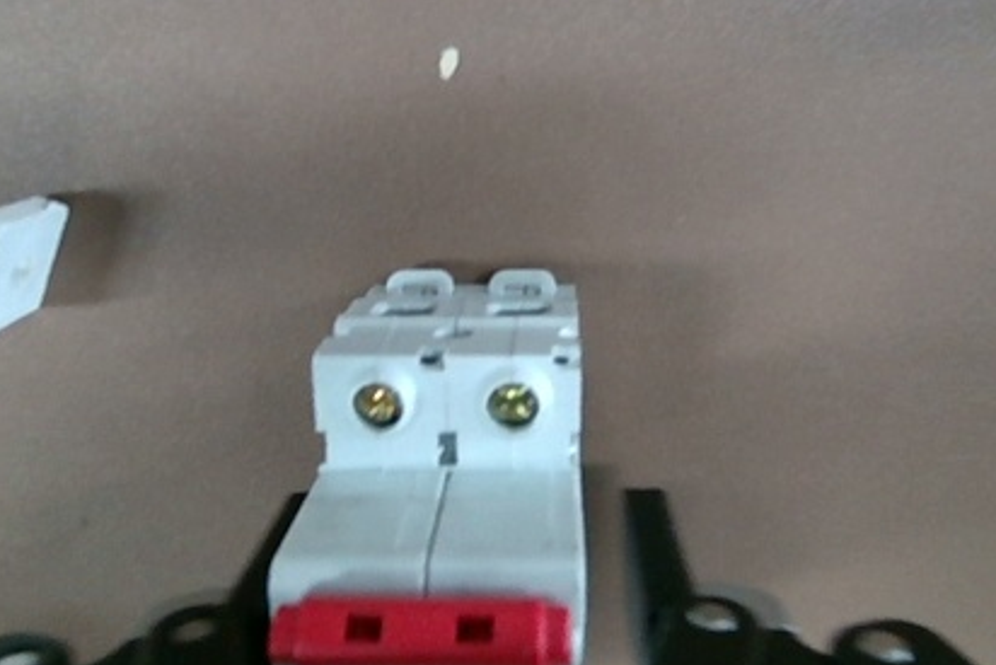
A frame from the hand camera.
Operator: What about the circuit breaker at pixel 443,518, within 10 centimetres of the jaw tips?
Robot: Yes.
